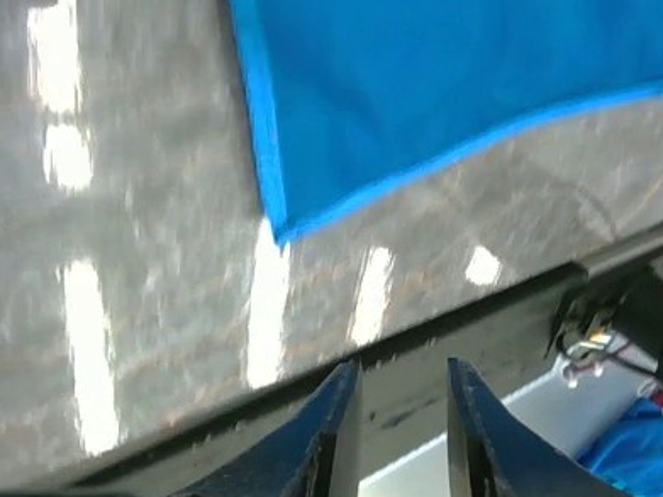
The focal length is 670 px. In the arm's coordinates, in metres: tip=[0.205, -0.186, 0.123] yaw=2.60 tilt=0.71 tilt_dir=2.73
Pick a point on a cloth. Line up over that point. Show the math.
Cloth: at (424, 17)
Spot straight below the gripper: (166, 147)
Gap right in the picture ≈ 0.107 m
Gap up in the picture ≈ 0.012 m
Picture right, in the arm's axes = (cos(yaw), sin(yaw)) = (cos(2.60), sin(2.60)) = (-0.857, 0.516)
Picture up, in the arm's axes = (-sin(yaw), cos(yaw)) = (-0.516, -0.857)
Move = gap right · picture right + gap up · picture up = 0.107 · (-0.857, 0.516) + 0.012 · (-0.516, -0.857) = (-0.098, 0.045) m
Target = tip + move = (0.205, -0.186) + (-0.098, 0.045) = (0.107, -0.141) m
Length of the move = √((-0.098)² + 0.045²) = 0.108 m
Lined up before moving (within 0.02 m)? 0.108 ≥ 0.02, so no
